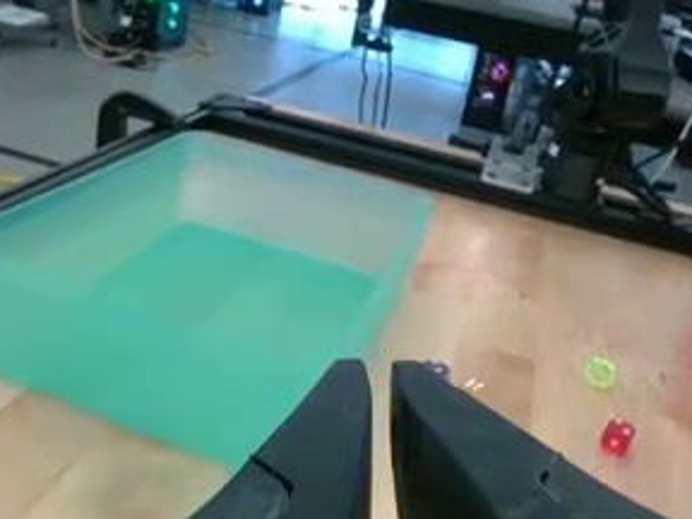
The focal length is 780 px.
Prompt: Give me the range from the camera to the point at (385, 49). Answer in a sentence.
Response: The z-distance from the camera to the point at (385, 49) is 1.228 m.

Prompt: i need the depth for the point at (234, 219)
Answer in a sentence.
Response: Measured from the camera, the point at (234, 219) is 0.570 m away.

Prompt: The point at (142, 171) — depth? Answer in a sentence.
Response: In this image, the depth of the point at (142, 171) is roughly 0.481 m.

